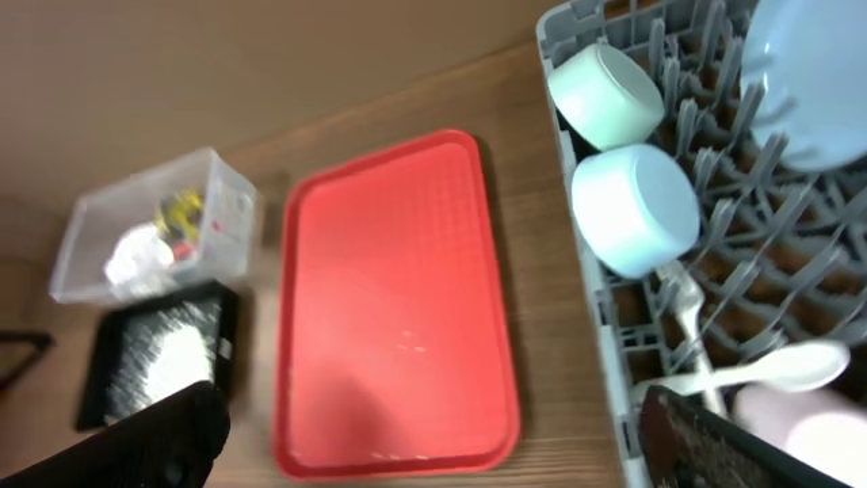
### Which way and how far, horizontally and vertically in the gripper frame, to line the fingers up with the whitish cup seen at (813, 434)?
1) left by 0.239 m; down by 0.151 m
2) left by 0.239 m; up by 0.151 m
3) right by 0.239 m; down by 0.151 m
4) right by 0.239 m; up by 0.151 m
3

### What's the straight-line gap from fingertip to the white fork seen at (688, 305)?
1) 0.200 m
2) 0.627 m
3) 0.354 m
3

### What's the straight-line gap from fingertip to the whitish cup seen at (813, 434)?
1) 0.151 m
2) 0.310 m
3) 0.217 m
2

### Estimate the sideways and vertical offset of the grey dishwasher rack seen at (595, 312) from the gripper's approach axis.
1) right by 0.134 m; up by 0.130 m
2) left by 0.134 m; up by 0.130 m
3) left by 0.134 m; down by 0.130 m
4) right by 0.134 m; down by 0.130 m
4

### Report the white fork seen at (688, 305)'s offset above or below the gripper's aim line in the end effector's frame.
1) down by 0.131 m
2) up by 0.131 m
1

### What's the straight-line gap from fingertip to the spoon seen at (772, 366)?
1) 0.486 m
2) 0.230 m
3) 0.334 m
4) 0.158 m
3

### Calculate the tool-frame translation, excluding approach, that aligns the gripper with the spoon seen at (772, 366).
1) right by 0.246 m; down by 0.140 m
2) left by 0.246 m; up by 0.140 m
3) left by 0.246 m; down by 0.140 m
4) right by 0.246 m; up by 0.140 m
1

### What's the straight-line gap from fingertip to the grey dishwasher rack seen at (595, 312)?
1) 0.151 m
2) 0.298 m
2

